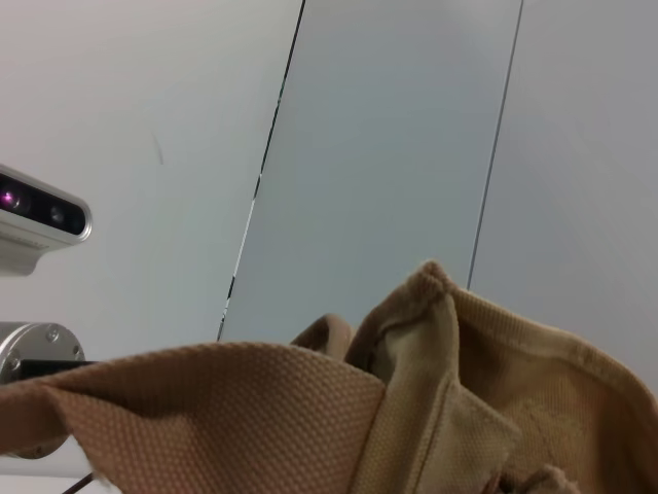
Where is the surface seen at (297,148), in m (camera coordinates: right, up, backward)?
(-0.054, 0.141, -0.878)

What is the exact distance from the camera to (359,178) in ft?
2.573

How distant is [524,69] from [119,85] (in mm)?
468

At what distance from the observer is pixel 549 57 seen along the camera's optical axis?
656 mm

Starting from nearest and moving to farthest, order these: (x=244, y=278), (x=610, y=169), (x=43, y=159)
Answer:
(x=610, y=169)
(x=43, y=159)
(x=244, y=278)

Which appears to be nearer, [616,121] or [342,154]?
[616,121]

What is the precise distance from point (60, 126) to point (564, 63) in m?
0.548

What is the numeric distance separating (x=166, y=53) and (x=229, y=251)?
275mm

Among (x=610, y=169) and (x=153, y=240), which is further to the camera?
(x=153, y=240)

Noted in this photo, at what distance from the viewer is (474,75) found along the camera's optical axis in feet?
2.336

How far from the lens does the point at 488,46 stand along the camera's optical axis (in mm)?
712

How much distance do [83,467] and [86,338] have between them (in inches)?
6.51

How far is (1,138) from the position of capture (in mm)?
658

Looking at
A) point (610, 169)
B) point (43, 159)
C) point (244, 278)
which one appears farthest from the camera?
point (244, 278)

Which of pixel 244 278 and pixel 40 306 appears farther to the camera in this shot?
pixel 244 278

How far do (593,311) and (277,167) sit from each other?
49.3 cm

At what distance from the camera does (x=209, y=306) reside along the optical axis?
0.868 meters

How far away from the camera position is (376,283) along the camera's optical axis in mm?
720

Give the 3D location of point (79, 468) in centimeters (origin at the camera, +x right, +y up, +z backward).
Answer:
(-31.4, -27.0, -77.0)

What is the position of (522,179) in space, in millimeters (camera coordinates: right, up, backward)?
(189, 70, -634)

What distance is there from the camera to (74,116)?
2.342ft

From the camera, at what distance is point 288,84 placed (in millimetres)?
932

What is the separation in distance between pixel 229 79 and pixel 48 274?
0.355m
